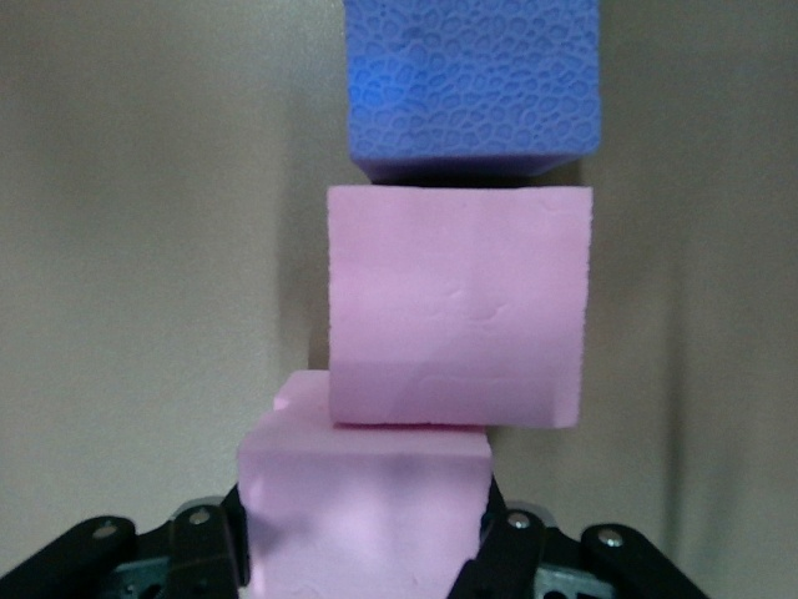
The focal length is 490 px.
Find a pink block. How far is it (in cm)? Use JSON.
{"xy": [360, 511], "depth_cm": 11.7}
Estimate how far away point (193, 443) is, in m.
0.189
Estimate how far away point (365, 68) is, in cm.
10.9
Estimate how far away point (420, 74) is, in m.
0.110
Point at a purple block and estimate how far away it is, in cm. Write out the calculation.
Pixel: (474, 82)
Opposite edges: (348, 92), (599, 92)
Span in the image = 599 - 348 = 251 px
Real span: about 5.7 cm
Depth = focal length * real span / span in the image = 490 * 5.7 / 251 = 11.1 cm
